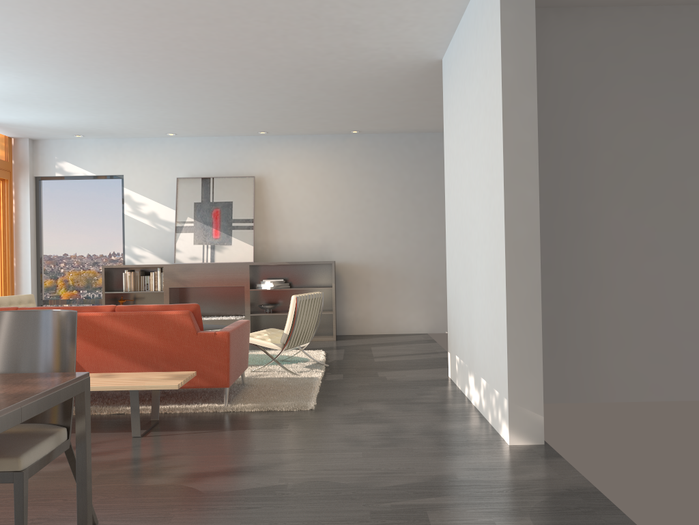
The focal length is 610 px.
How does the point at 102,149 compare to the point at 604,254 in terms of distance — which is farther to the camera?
the point at 102,149

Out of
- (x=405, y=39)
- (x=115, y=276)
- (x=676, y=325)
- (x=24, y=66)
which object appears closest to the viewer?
(x=676, y=325)

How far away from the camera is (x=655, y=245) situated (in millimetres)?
4816

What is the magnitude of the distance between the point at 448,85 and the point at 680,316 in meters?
2.85

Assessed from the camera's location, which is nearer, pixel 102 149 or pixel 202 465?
pixel 202 465

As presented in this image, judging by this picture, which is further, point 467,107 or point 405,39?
point 405,39

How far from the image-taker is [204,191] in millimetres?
9324

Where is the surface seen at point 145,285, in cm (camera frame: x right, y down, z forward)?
(-301, 42, 894)

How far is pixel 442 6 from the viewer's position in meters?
4.76

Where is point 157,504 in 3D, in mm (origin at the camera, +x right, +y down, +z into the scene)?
(-934, 1198, 2942)

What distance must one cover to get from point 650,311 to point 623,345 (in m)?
0.34

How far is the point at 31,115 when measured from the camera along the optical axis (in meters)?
7.97

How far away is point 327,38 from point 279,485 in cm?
386

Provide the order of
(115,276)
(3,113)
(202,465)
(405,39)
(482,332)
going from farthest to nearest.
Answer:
(115,276), (3,113), (405,39), (482,332), (202,465)

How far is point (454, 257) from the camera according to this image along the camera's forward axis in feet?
18.1

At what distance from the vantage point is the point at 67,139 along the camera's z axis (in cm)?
949

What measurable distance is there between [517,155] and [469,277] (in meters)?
1.38

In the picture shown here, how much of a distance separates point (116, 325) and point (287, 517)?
8.18ft

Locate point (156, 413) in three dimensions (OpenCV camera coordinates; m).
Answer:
(-1.43, 1.16, 4.48)

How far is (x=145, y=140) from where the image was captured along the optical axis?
9.50 m

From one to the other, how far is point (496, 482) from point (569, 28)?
11.7ft

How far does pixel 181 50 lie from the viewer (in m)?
5.64

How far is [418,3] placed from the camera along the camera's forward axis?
4690 millimetres
